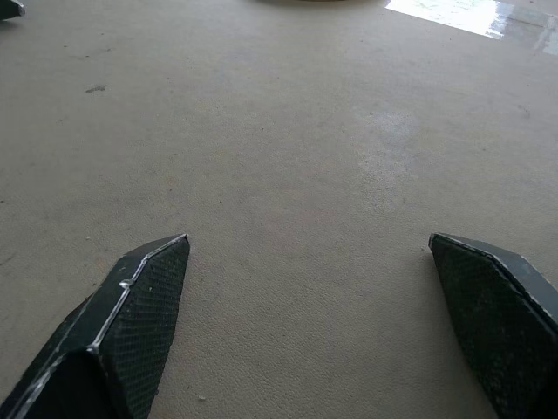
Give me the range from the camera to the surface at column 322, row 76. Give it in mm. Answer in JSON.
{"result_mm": 173}

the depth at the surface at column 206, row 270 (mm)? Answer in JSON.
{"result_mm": 104}

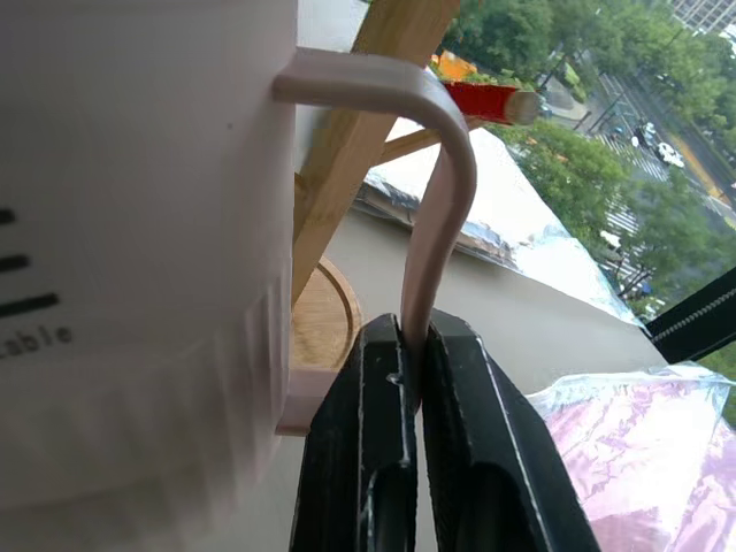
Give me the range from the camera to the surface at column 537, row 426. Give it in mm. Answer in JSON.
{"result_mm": 65}

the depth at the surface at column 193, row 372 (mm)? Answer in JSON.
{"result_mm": 77}

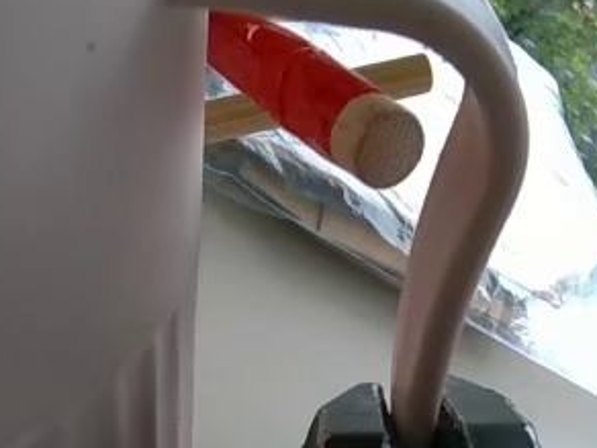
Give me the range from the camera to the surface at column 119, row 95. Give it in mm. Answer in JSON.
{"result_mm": 68}

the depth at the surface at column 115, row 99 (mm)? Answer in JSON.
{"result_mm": 68}

